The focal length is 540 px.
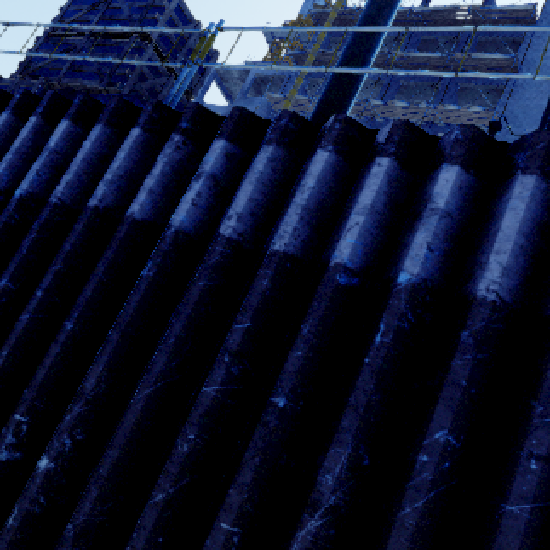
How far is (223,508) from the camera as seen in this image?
10.5 feet

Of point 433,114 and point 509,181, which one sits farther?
point 433,114

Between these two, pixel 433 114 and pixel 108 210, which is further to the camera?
pixel 433 114

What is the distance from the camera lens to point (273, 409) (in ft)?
11.1

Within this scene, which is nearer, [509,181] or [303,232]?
[509,181]

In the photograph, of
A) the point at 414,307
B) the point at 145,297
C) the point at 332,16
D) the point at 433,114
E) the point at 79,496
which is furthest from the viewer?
the point at 332,16

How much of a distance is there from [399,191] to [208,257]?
1.49 m

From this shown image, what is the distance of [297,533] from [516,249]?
2133mm

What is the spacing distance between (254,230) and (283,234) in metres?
0.35

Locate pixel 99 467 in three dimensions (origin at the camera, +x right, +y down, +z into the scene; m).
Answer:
(-1.18, 1.32, 3.67)

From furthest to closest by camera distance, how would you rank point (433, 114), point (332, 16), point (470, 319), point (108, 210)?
point (332, 16)
point (433, 114)
point (108, 210)
point (470, 319)

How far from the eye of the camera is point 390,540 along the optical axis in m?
2.73

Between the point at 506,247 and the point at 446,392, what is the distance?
3.22ft

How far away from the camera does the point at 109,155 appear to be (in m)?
5.49

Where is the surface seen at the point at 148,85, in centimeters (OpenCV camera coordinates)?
(-171, -256, 790)

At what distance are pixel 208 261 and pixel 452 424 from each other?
7.06 feet

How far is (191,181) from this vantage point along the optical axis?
4837 millimetres

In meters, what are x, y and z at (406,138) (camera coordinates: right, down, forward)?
(0.97, -0.98, 4.04)

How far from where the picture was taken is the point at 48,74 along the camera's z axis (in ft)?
27.4

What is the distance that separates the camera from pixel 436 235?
3.54 metres

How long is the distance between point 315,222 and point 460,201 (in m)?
1.04

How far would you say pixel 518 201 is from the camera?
3.40 meters

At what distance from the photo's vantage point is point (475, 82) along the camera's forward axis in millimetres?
34972
